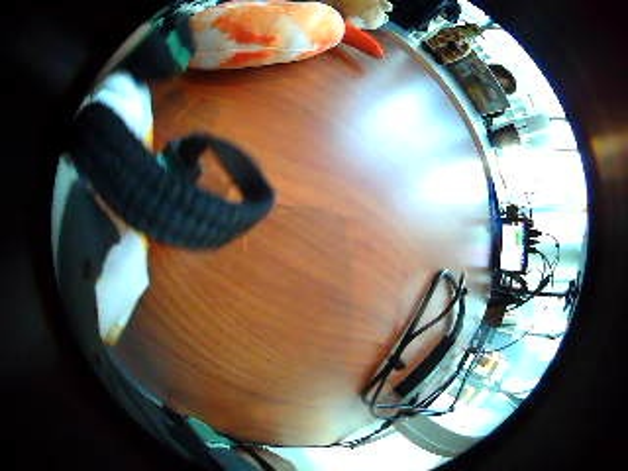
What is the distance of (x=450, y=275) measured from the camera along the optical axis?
315 mm
